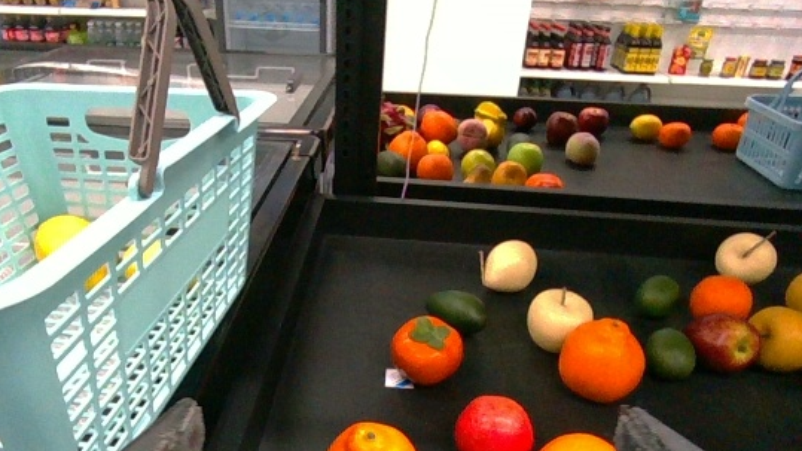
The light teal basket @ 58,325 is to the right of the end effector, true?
No
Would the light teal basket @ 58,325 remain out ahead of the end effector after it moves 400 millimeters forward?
No
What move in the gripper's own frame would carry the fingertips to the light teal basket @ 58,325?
150 millimeters left, 82 millimeters down, 161 millimeters forward
